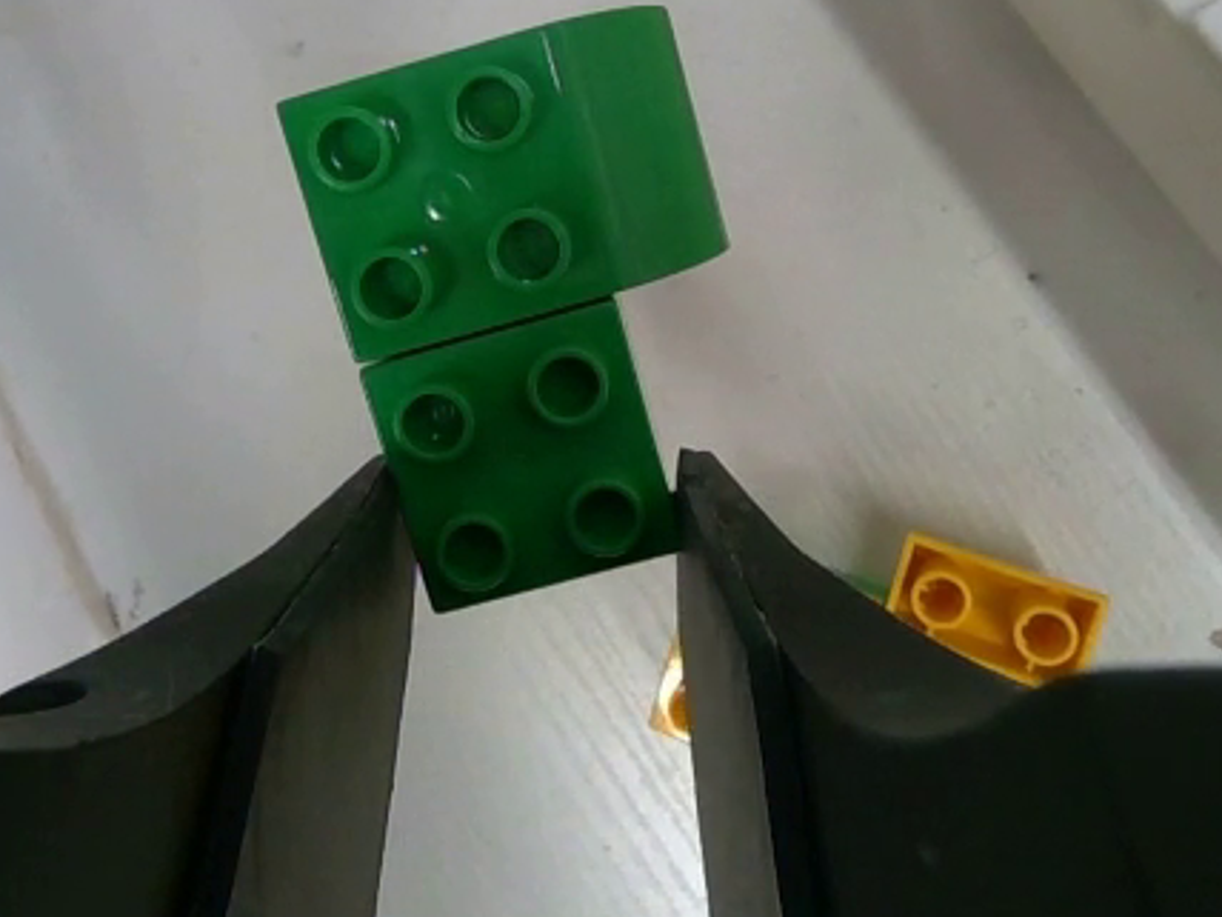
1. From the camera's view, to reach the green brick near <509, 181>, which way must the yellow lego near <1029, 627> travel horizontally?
left
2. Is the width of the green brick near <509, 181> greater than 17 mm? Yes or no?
yes
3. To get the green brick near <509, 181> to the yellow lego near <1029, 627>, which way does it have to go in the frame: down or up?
down
